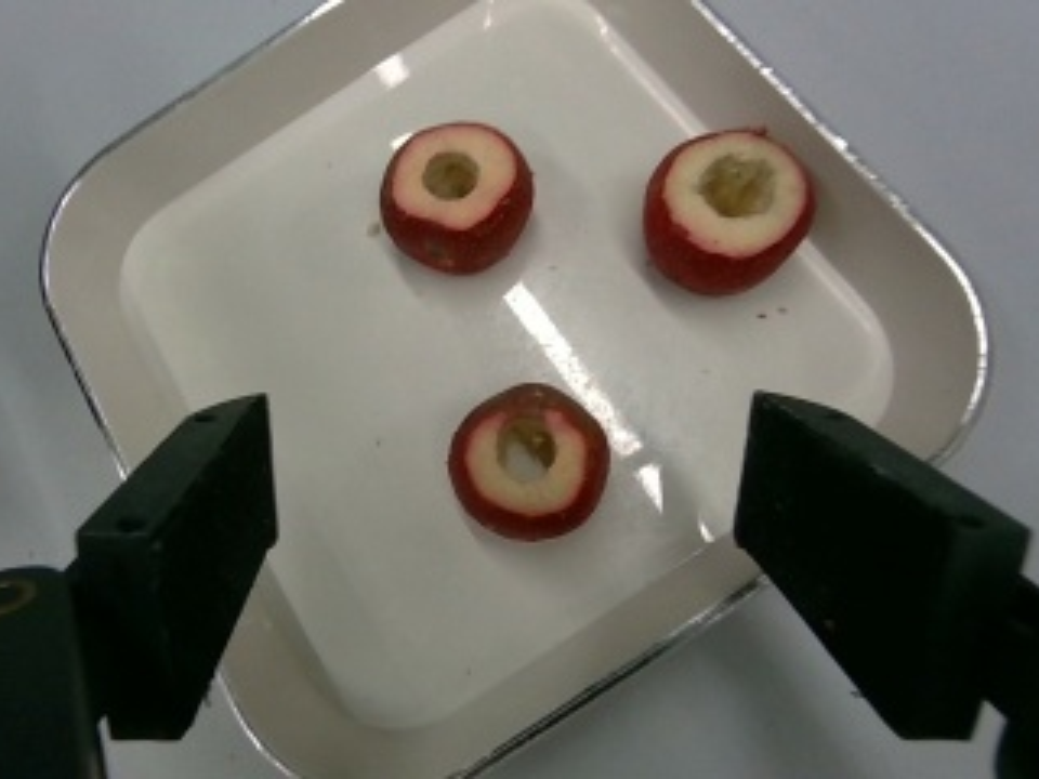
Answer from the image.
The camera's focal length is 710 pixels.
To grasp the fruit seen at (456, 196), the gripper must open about three centimetres.
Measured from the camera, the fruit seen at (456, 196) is fourteen centimetres away.
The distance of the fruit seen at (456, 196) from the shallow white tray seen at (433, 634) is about nine centimetres.
